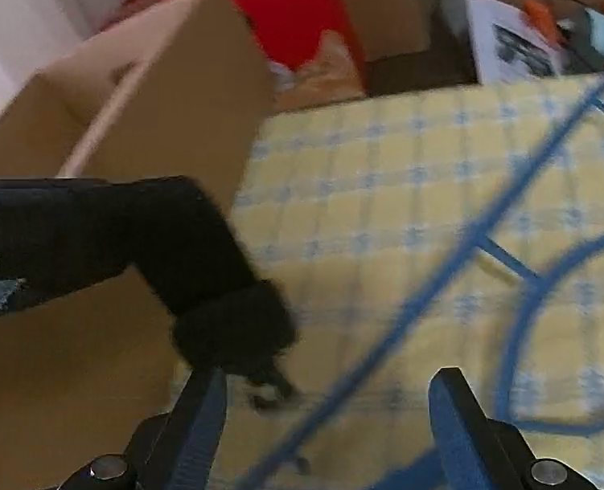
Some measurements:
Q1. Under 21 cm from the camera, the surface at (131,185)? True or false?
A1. true

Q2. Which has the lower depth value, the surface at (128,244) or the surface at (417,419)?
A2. the surface at (128,244)

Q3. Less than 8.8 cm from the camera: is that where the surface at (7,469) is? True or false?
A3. false

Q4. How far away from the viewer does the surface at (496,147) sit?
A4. 27.8 cm

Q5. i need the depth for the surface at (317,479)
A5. 20.0 cm

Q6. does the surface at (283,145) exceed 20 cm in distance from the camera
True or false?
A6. true

